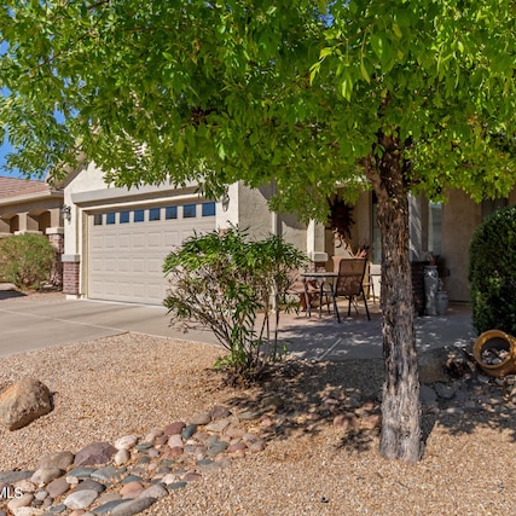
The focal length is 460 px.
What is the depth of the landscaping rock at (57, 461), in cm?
343.9
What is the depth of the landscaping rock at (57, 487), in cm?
314.8
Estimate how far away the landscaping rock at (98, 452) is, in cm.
354.1
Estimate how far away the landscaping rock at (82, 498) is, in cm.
297.5
